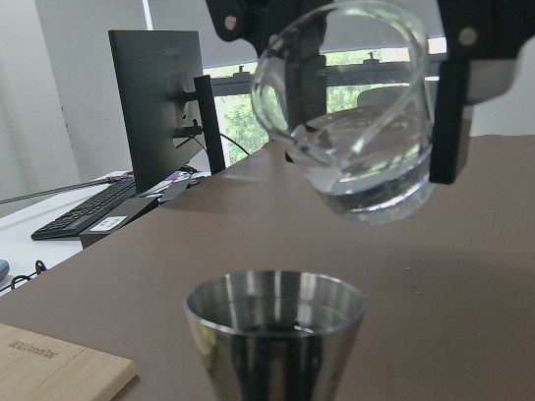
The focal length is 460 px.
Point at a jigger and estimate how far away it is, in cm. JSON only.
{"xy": [285, 314], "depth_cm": 13.4}
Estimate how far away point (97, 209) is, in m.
1.224
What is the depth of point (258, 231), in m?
0.742
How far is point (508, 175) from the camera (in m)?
0.827
